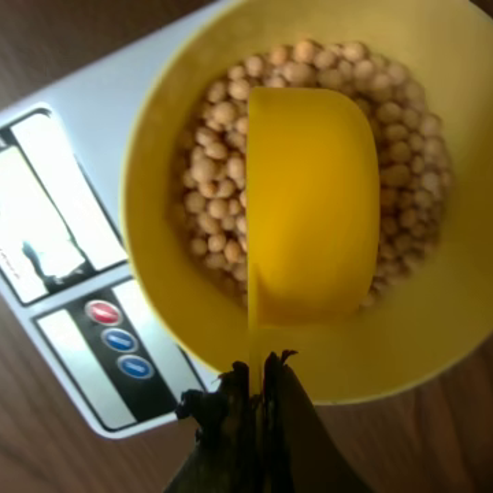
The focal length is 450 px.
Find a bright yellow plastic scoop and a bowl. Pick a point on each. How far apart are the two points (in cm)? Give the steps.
Bright yellow plastic scoop: pixel (311, 152), depth ~ 9.5 cm
Bowl: pixel (369, 355), depth ~ 14.9 cm
Offset in the image plane ~ 6.3 cm
Depth offset = 14.9 - 9.5 = 5.4 cm
Distance = sqrt(offset in the image plane**2 + depth offset**2) = sqrt(6.3**2 + 5.4**2) = 8.3 cm
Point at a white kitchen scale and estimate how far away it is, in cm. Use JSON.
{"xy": [25, 173], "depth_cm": 17.4}
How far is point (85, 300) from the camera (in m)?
0.190
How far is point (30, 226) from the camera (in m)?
0.181
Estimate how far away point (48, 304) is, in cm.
19.1
